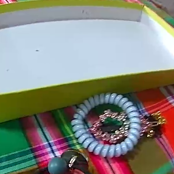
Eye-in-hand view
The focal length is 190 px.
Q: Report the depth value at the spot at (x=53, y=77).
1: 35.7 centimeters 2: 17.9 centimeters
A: 2
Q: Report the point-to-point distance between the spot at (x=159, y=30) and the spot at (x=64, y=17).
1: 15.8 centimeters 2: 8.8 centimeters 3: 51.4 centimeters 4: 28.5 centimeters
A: 1
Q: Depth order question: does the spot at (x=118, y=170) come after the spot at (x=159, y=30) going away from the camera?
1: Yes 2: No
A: 2
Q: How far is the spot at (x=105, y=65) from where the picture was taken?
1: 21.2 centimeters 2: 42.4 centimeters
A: 1
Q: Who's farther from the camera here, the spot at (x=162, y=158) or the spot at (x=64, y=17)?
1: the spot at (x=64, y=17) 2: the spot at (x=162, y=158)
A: 1
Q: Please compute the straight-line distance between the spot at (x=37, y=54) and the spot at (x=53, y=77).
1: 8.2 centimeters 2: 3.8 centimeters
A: 2
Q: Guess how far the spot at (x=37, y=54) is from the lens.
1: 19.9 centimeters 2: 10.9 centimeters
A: 1
